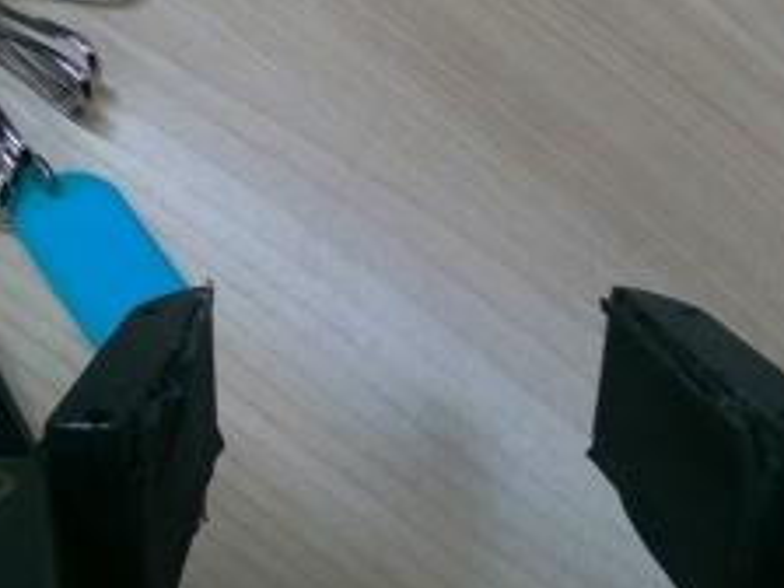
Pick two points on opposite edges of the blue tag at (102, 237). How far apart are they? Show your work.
Real size: about 2.1 cm
Edges: (46, 278), (135, 215)
Size in pixels = sqrt((135 - 46)^2 + (278 - 215)^2) = 109 px
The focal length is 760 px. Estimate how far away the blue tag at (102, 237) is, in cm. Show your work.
Depth = focal length * real size / size in pixels = 760 * 2.1 / 109 = 14.6 cm
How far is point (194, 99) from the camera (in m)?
0.165
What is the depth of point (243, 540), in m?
0.145
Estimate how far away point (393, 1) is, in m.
0.173
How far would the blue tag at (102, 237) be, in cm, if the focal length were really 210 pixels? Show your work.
Depth = focal length * real size / size in pixels = 210 * 2.1 / 109 = 4.0 cm
